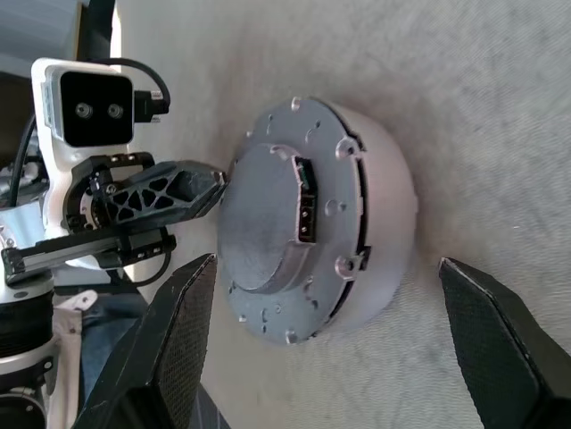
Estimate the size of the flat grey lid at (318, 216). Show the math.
True span ≈ 8.2 cm
Edge pixels: (287, 344), (345, 108)
Apparent span = √((345 - 287)² + (344 - 108)²) = 243 px
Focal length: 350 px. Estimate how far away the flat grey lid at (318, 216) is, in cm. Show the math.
Depth = focal length · true span / apparent span = 350 · 8.2 / 243 = 11.8 cm
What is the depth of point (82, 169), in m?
0.189
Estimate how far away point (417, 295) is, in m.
0.118
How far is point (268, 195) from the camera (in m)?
0.127
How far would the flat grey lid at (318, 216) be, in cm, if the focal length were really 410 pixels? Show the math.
Depth = focal length · true span / apparent span = 410 · 8.2 / 243 = 13.8 cm
